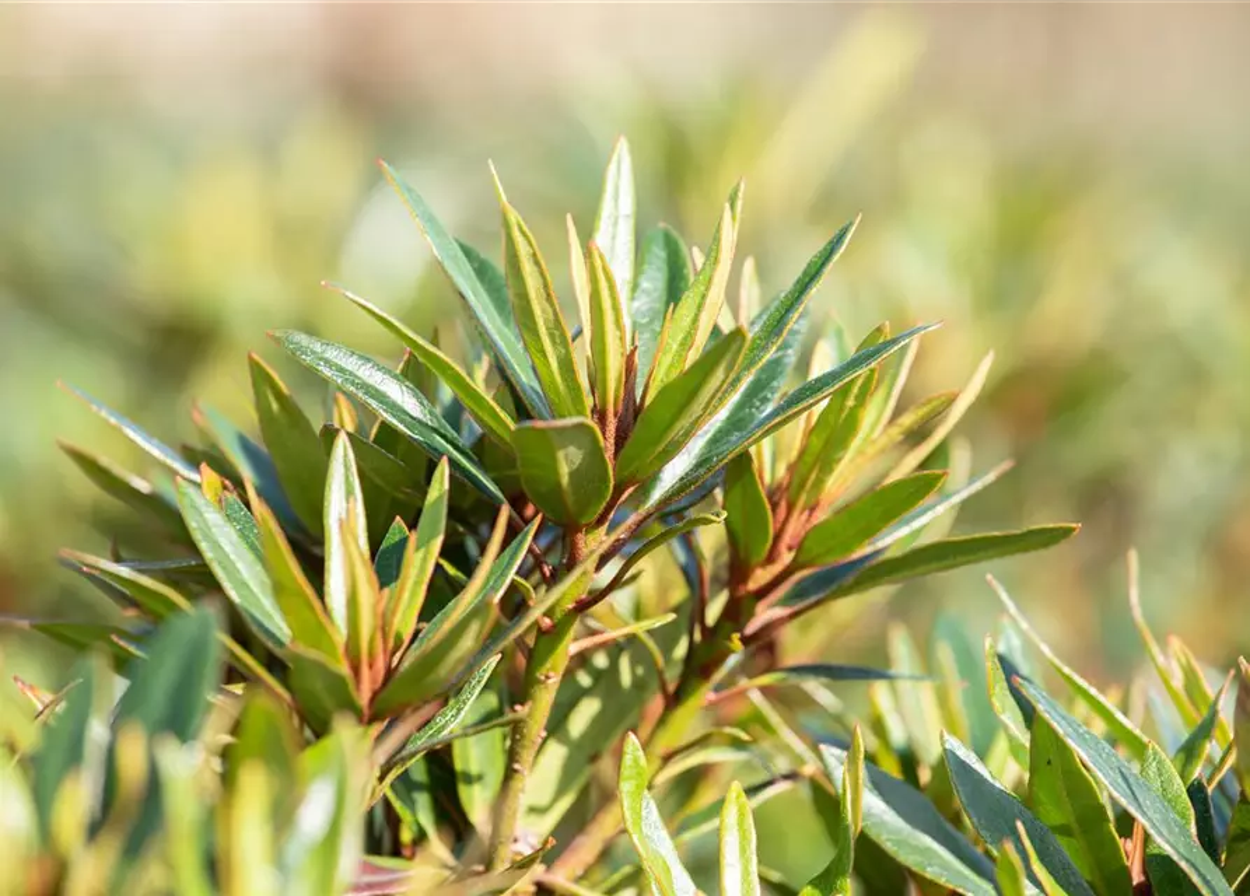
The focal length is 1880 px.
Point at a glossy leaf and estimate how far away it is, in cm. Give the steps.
Location: (475, 294)
Opposite edges: (385, 163), (545, 415)
Apparent size = √((545 − 385)² + (415 − 163)²) = 299 px
Actual size ≈ 5.5 cm
Depth = focal length × actual size / apparent size = 1880 × 5.5 / 299 = 34.6 cm
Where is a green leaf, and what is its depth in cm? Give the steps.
Location: (762, 417)
Opposite edges: (647, 493), (932, 325)
Apparent size = √((932 − 647)² + (493 − 325)²) = 331 px
Actual size ≈ 6.0 cm
Depth = focal length × actual size / apparent size = 1880 × 6.0 / 331 = 34.1 cm
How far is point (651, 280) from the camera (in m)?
0.379
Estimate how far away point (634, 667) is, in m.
0.414
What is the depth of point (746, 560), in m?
0.375
